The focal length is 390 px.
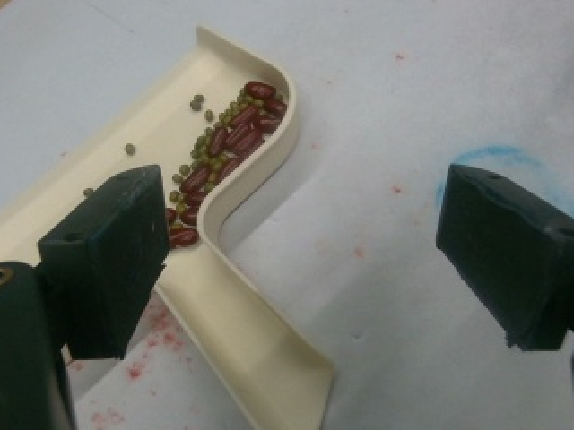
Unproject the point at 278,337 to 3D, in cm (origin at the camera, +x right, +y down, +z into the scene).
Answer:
(-0.3, 4.3, 13.5)

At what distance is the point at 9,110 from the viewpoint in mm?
244

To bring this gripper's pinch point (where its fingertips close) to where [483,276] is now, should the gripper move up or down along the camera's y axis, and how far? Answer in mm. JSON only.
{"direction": "down", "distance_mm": 19}

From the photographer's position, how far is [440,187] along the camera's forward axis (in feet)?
0.48

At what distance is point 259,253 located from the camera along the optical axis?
0.498 feet

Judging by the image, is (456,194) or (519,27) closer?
(456,194)

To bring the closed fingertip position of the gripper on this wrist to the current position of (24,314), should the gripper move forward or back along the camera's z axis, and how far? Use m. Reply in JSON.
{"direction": "back", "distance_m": 0.048}

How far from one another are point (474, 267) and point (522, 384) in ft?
0.15

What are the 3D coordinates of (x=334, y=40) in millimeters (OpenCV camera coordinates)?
(24, -89, 198)

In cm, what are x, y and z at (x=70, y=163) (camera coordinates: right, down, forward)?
(-11.4, -2.7, 20.4)

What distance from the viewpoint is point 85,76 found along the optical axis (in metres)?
0.24

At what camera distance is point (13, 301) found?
2.46 inches

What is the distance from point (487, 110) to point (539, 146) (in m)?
0.03

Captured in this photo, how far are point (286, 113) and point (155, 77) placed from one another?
96 millimetres

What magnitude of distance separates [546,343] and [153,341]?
4.91 inches

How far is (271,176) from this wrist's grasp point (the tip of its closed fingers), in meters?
0.06

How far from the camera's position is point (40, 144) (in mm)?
220

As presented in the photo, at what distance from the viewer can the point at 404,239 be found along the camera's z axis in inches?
5.51

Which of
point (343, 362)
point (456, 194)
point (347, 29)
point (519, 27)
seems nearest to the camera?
point (456, 194)

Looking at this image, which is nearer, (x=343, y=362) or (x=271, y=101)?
(x=343, y=362)

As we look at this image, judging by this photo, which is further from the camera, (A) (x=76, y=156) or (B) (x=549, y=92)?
(A) (x=76, y=156)

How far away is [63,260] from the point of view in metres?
0.07

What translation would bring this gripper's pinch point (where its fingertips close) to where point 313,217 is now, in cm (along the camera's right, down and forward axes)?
(0.6, 0.6, 4.6)

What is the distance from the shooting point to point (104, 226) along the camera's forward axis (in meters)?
0.07

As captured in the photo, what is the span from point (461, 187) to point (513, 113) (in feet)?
0.26

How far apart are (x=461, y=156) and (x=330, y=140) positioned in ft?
0.17

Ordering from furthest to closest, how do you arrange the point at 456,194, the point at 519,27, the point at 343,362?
the point at 519,27 > the point at 343,362 > the point at 456,194
